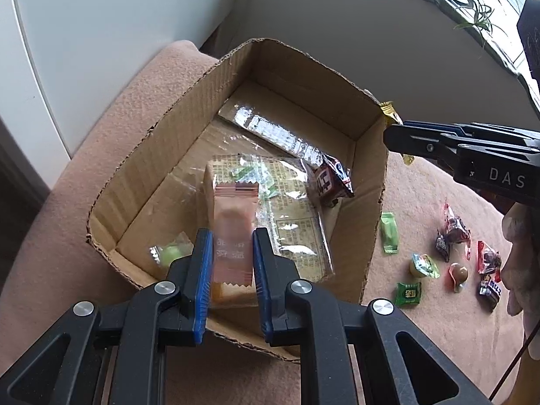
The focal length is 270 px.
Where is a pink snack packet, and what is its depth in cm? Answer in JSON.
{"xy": [235, 229], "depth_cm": 12.1}
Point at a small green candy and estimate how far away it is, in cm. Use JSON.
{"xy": [171, 251], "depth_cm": 17.5}
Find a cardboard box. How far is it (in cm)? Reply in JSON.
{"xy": [168, 135], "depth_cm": 19.2}
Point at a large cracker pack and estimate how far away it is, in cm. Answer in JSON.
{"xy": [290, 213], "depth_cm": 18.6}
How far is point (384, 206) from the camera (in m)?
0.27
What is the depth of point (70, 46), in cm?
15.7
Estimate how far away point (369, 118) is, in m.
0.27
